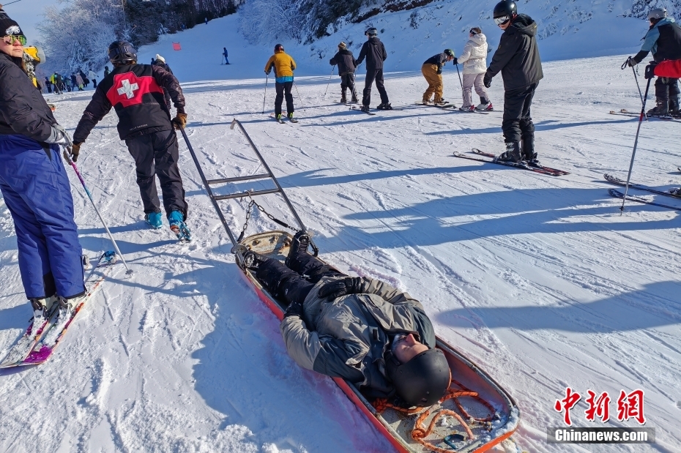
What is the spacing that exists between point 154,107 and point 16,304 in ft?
6.96

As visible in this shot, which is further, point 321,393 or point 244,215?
point 244,215

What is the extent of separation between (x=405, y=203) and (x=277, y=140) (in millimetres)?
4228

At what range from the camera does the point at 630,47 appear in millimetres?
15859

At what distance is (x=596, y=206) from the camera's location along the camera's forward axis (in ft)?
16.0

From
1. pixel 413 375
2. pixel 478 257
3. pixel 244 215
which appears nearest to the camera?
pixel 413 375

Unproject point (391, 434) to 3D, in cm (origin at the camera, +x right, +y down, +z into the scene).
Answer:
(24, 100, 212)

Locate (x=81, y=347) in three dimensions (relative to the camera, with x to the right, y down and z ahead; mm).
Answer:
(-1824, 856, 3123)

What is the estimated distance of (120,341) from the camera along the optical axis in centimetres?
317

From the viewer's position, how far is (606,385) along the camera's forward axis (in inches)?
101

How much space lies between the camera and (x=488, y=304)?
3355mm

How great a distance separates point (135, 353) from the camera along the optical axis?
3037 mm

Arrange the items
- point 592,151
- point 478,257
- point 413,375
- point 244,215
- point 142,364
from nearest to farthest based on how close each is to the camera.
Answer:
point 413,375 → point 142,364 → point 478,257 → point 244,215 → point 592,151

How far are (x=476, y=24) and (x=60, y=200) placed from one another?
72.8 feet

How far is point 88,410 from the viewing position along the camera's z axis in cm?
257

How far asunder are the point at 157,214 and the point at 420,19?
23.4 meters

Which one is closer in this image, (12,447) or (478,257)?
(12,447)

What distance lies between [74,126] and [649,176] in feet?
41.1

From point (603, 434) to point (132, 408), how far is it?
2.56m

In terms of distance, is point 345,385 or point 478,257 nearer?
point 345,385

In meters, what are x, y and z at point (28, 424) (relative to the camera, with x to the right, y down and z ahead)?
(-1.76, 1.12, 2.50)

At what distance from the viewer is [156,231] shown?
503 cm

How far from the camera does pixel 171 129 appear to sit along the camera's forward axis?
4512 millimetres
